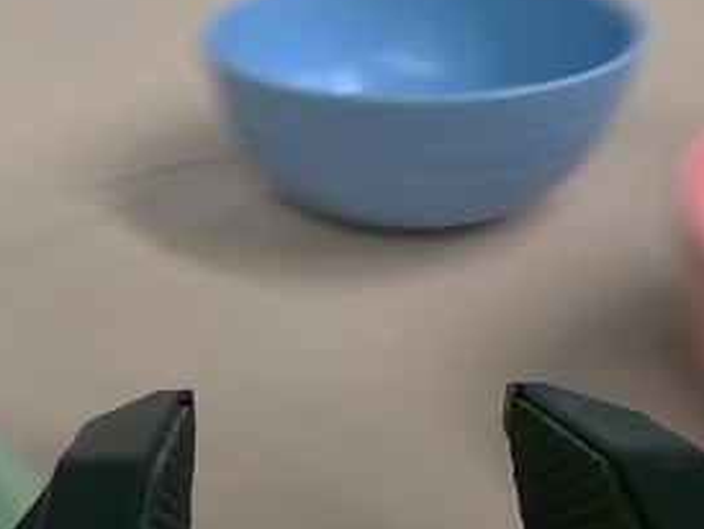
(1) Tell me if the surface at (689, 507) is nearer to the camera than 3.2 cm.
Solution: No.
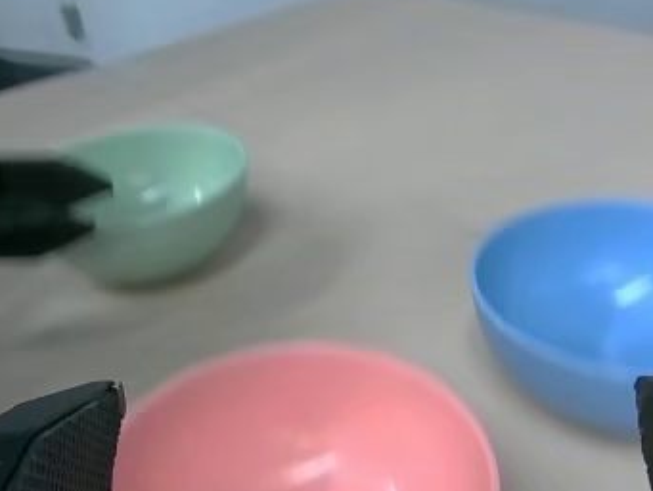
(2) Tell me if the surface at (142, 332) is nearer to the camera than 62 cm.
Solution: Yes.
